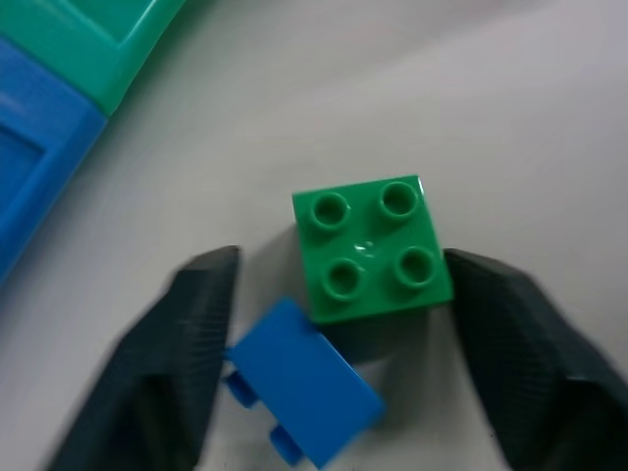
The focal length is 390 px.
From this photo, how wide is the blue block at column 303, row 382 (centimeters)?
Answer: 2.0 cm or so.
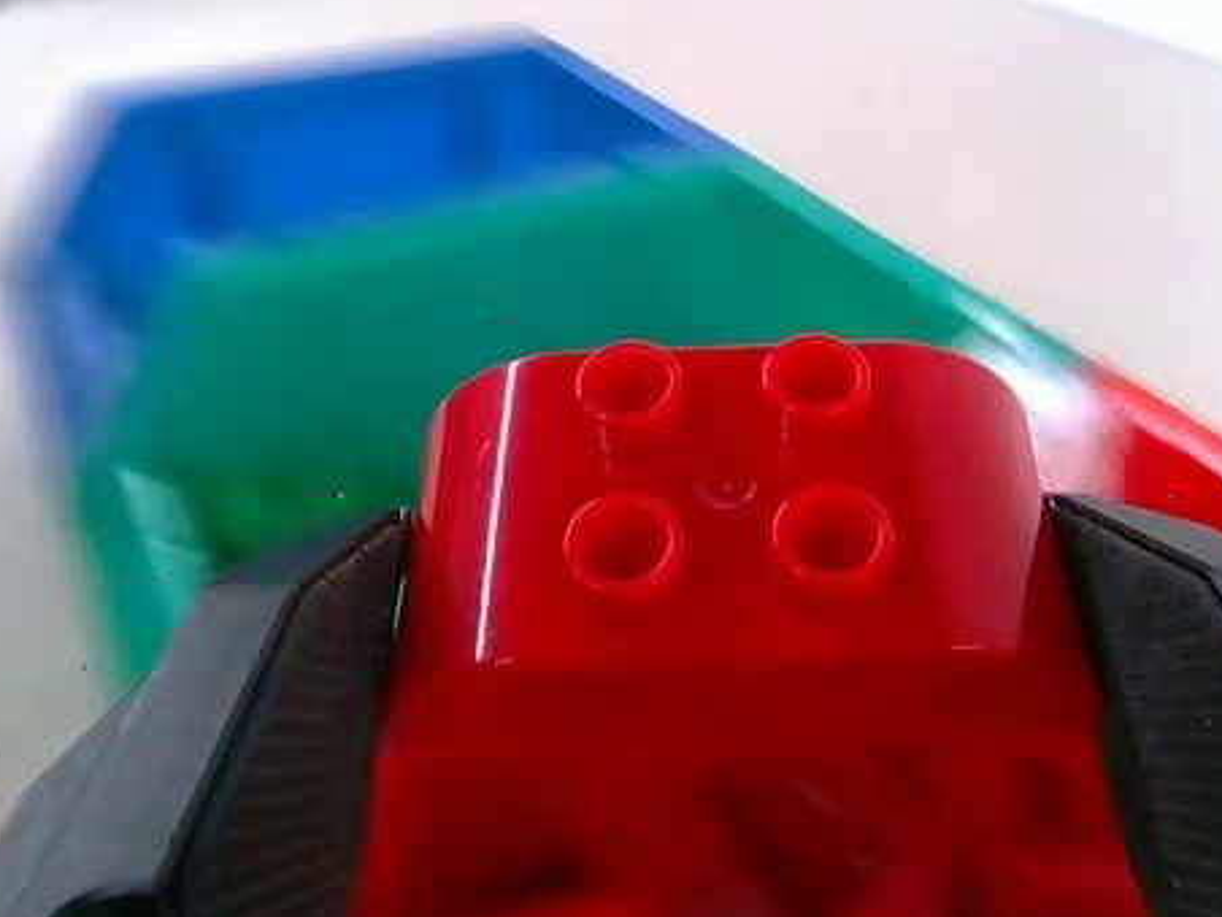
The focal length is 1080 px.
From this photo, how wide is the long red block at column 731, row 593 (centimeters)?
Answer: 3.5 cm or so.
